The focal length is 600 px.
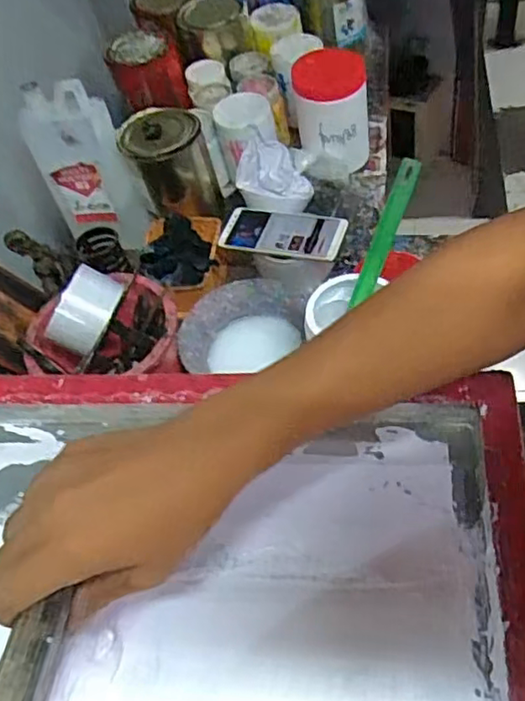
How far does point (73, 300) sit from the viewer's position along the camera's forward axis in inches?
24.60

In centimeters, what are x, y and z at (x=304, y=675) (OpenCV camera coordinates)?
(2.9, 21.3, 37.8)

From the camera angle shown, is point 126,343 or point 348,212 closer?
point 126,343

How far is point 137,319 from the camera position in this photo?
2.192 feet

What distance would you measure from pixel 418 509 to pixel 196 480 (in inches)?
7.81

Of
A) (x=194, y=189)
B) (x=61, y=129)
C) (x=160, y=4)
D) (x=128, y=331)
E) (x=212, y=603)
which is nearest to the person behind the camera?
(x=212, y=603)

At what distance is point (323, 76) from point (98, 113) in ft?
1.015

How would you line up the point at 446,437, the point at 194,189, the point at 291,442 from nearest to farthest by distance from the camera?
the point at 291,442
the point at 446,437
the point at 194,189

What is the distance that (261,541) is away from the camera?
43.8 cm

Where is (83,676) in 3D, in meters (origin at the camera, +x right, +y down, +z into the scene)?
(-0.112, 0.210, 0.390)

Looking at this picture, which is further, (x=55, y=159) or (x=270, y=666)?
(x=55, y=159)

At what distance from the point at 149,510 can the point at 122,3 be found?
1.143 m

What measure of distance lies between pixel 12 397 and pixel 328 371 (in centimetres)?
31.1

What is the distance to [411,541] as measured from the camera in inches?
16.46

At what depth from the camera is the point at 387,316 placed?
323 mm

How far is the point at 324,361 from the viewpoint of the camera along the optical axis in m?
0.327

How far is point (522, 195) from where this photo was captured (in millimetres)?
1925

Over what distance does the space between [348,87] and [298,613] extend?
738 mm

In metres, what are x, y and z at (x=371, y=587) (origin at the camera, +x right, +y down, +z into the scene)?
(0.078, 0.166, 0.405)

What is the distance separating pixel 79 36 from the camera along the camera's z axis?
3.414 ft

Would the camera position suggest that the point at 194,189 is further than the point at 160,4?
No

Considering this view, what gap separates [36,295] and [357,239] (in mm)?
412

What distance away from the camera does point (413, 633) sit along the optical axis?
0.382 metres
